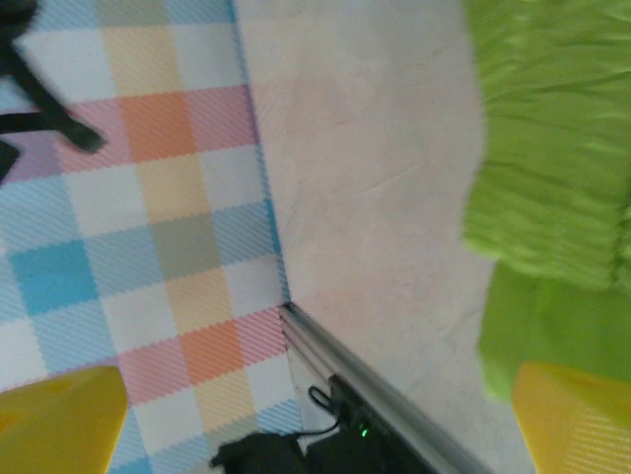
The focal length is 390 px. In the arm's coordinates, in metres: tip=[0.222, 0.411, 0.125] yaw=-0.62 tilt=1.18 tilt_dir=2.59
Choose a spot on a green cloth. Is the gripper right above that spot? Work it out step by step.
Green cloth: pixel (568, 326)
Where the gripper would land: (624, 274)
Gap right in the picture ≈ 0.001 m
Gap up in the picture ≈ -0.014 m
Picture right, in the arm's axes = (cos(yaw), sin(yaw)) = (cos(-0.62), sin(-0.62)) = (0.814, -0.581)
Picture up, in the arm's axes = (-sin(yaw), cos(yaw)) = (0.581, 0.814)
Move = gap right × picture right + gap up × picture up = 0.001 × (0.814, -0.581) + (-0.014) × (0.581, 0.814) = (-0.007, -0.012) m
Goal = tip + move = (0.222, 0.411) + (-0.007, -0.012) = (0.215, 0.399) m
Distance to move = √((-0.007)² + (-0.012)²) = 0.014 m
Lined up (within 0.02 m)? 0.014 < 0.02, so yes
